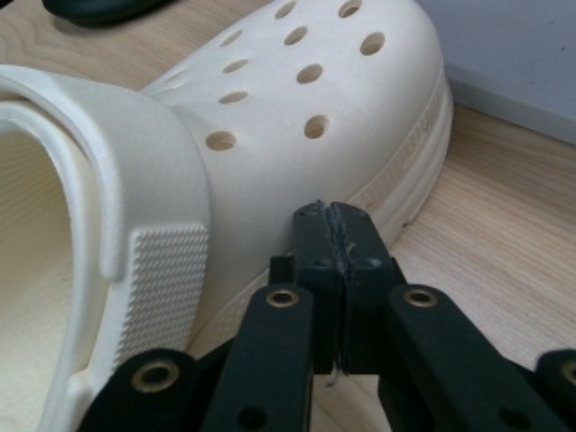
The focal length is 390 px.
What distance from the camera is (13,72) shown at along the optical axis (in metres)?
0.08

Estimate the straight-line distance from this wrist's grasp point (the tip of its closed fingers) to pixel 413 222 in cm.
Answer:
5.8

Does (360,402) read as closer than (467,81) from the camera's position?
Yes

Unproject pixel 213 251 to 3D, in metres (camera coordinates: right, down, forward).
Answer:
(-0.016, 0.007, 0.083)

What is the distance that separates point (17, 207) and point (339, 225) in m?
0.10

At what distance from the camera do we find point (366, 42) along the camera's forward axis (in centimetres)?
11.9

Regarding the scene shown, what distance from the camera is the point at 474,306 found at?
5.24 inches

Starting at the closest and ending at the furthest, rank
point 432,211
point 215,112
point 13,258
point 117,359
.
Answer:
point 117,359
point 215,112
point 13,258
point 432,211

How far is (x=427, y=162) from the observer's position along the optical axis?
0.14m

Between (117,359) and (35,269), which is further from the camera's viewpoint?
(35,269)

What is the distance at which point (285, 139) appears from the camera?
9.8 centimetres

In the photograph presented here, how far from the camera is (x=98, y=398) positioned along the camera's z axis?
0.173ft

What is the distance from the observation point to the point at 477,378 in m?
0.05

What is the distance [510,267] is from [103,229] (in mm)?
132

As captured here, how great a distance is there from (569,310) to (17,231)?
178 mm

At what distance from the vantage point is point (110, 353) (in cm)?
6.5

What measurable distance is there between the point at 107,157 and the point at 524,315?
0.13 metres

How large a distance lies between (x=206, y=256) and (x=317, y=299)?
0.078 feet

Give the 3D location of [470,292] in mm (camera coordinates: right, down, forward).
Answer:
(64, 27, 136)

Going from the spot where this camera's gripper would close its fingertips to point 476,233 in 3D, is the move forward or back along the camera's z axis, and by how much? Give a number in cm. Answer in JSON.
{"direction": "forward", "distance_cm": 3.4}

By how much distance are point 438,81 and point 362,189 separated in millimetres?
49

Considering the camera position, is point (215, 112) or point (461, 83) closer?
point (215, 112)

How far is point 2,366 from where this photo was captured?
13.0 cm

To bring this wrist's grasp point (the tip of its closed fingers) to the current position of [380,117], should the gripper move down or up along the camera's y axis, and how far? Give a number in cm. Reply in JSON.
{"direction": "up", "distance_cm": 3.5}

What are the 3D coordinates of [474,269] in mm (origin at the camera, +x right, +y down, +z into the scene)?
(67, 19, 140)

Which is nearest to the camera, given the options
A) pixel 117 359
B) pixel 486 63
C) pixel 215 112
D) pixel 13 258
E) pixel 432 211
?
pixel 117 359

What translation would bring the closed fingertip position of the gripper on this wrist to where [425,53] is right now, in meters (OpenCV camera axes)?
(0.032, -0.057, 0.008)
